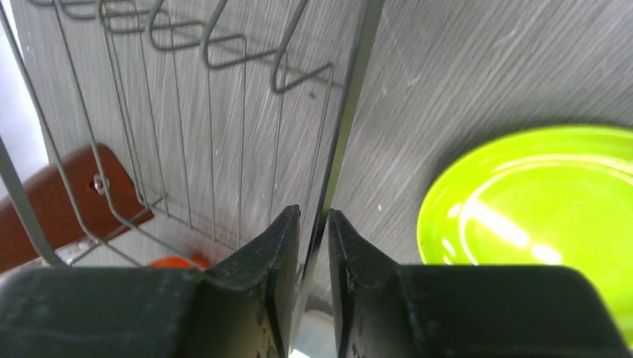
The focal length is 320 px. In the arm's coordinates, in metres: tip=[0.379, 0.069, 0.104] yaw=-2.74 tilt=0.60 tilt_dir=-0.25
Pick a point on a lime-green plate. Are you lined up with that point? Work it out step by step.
Lime-green plate: at (528, 203)
Where the gripper would land if it went straight down: (378, 145)
Gap right in the picture ≈ 0.094 m
Gap up in the picture ≈ -0.015 m
Picture right, in the arm's axes = (cos(yaw), sin(yaw)) = (cos(-2.74), sin(-2.74)) = (-0.920, -0.391)
Picture up, in the arm's axes = (-sin(yaw), cos(yaw)) = (0.391, -0.920)
Move = gap right × picture right + gap up × picture up = 0.094 × (-0.920, -0.391) + (-0.015) × (0.391, -0.920) = (-0.092, -0.023) m
Goal = tip + move = (0.379, 0.069) + (-0.092, -0.023) = (0.287, 0.046) m
Distance to move = √((-0.092)² + (-0.023)²) = 0.095 m
Lined up (within 0.02 m)? 0.095 ≥ 0.02, so no
